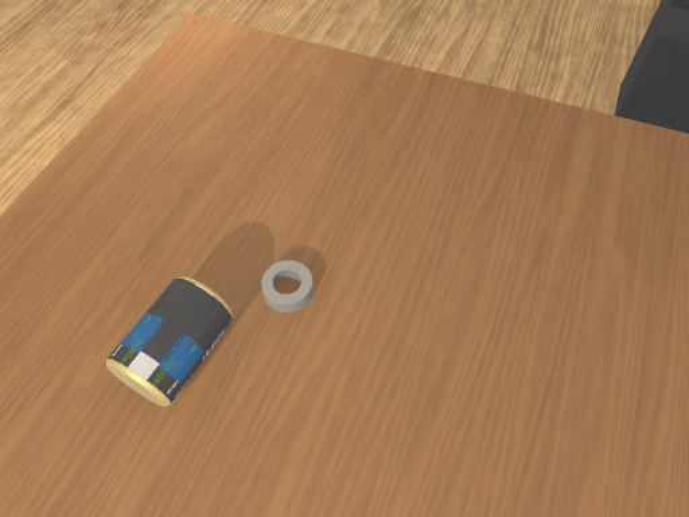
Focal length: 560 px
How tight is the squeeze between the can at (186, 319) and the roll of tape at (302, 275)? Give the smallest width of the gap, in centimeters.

4.3

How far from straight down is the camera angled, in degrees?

34

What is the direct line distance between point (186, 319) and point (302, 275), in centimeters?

14.0

